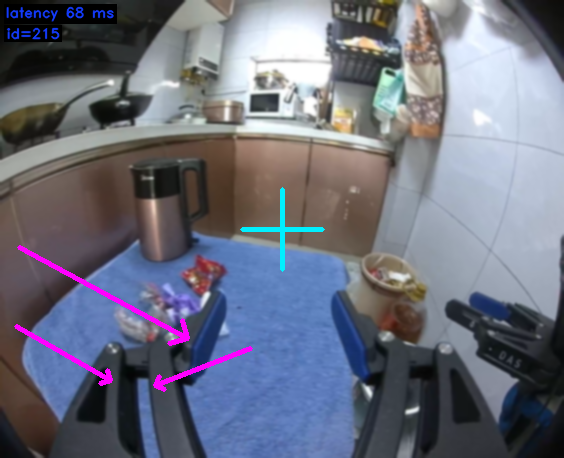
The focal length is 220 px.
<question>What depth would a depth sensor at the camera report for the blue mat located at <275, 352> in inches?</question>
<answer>approximately 11.7 inches</answer>
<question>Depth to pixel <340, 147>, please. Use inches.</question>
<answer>approximately 41.4 inches</answer>
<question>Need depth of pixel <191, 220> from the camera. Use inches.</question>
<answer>approximately 20.5 inches</answer>
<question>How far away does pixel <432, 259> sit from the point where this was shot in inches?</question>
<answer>approximately 27.8 inches</answer>
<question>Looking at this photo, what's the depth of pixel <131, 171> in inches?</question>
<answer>approximately 16.4 inches</answer>
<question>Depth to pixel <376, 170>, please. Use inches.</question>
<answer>approximately 41.3 inches</answer>
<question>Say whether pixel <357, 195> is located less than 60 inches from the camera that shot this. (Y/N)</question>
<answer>Y</answer>
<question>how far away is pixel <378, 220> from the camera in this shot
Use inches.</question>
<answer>approximately 46.0 inches</answer>
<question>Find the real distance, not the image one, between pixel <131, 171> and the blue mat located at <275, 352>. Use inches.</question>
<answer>approximately 19.7 inches</answer>
